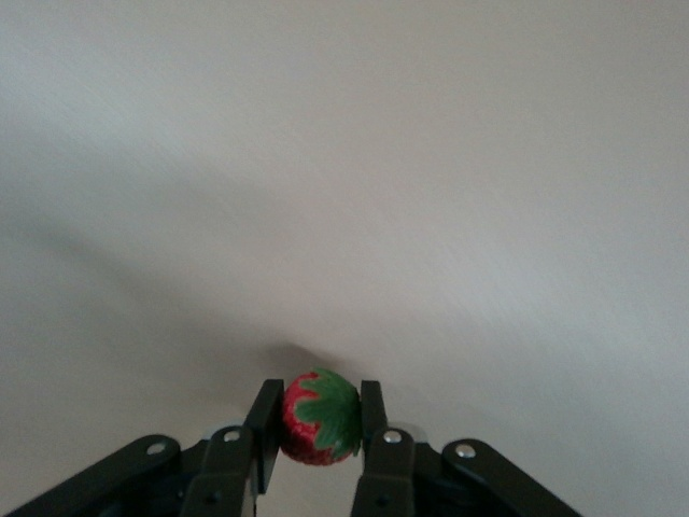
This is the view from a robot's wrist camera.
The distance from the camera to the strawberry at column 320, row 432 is 137 mm.
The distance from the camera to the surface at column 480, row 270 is 180 mm.
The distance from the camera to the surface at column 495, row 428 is 184 mm.
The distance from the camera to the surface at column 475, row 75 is 175 mm.
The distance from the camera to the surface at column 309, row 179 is 172 mm.
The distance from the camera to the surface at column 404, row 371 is 179 mm.
